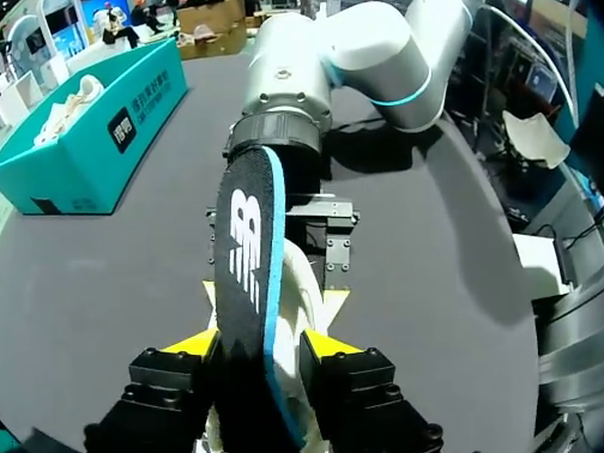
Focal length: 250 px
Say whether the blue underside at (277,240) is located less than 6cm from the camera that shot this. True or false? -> false
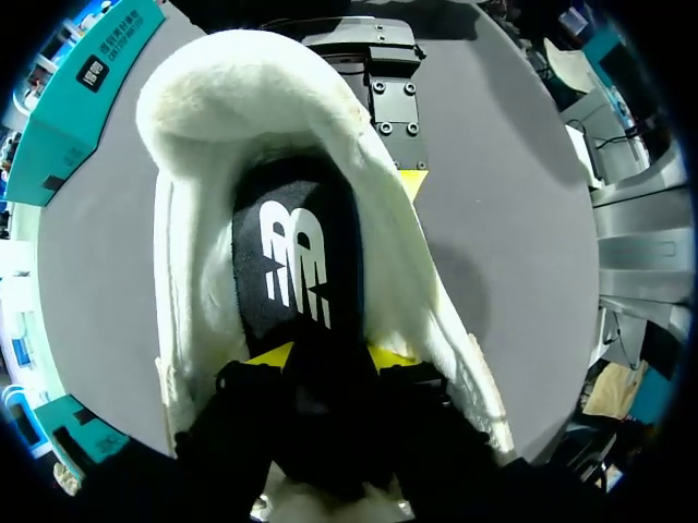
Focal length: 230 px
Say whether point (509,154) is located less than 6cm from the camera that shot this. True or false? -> false
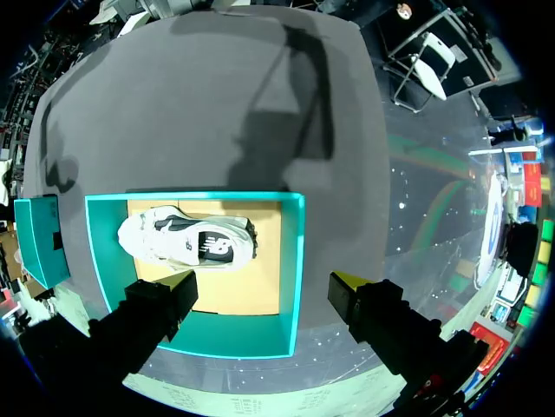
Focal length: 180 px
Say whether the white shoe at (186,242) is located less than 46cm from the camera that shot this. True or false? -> true
